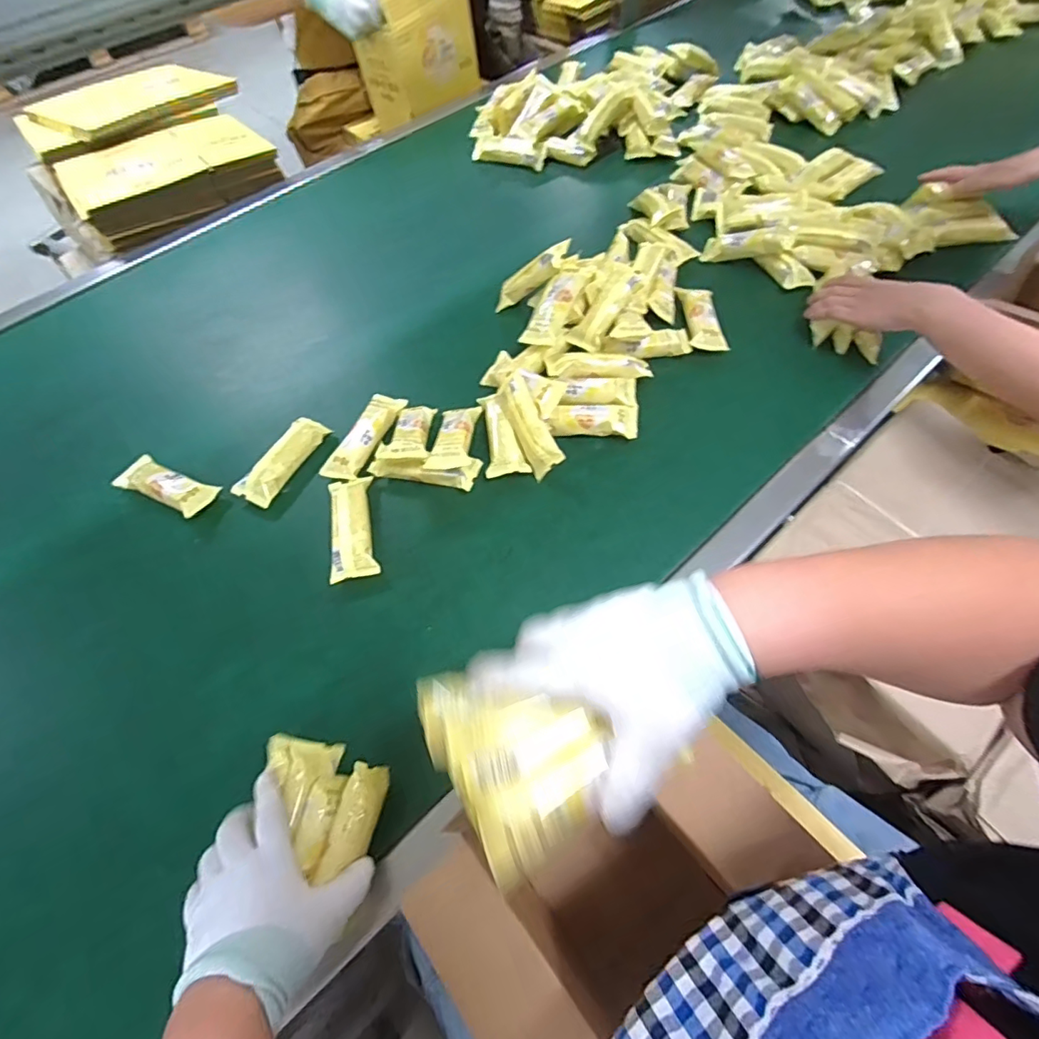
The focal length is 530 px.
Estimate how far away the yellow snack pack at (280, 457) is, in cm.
67.2
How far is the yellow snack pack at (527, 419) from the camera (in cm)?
64.6
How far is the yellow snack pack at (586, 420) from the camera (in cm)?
66.9
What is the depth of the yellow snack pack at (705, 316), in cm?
75.6
